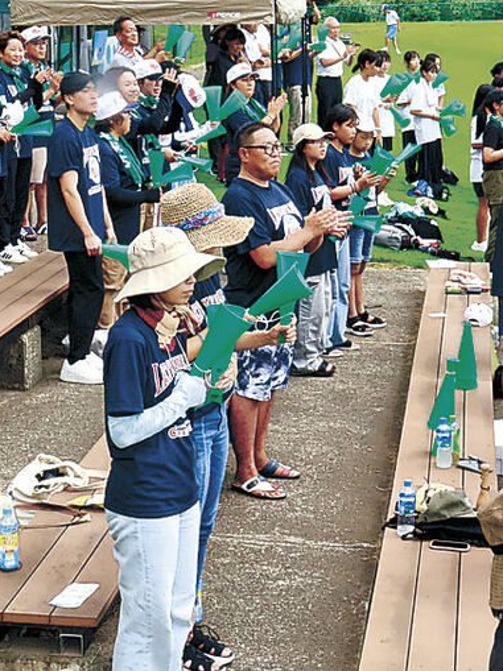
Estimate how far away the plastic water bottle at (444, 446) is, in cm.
673.4
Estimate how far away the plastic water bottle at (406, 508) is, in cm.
581.6
